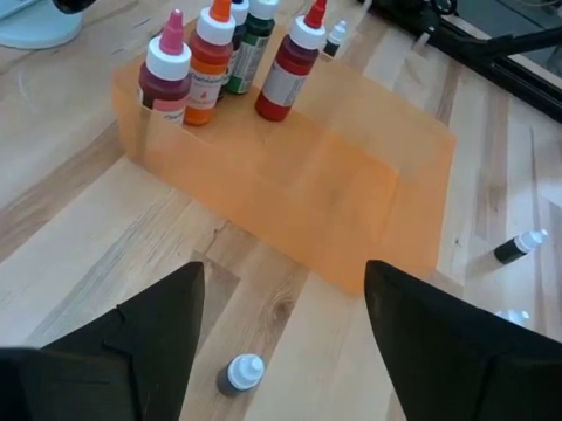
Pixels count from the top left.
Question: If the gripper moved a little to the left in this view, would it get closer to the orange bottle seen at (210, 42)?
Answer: Yes.

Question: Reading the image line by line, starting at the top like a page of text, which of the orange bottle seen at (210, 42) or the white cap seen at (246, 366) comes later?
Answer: The white cap.

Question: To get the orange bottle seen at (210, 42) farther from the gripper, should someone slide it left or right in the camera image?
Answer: Left.

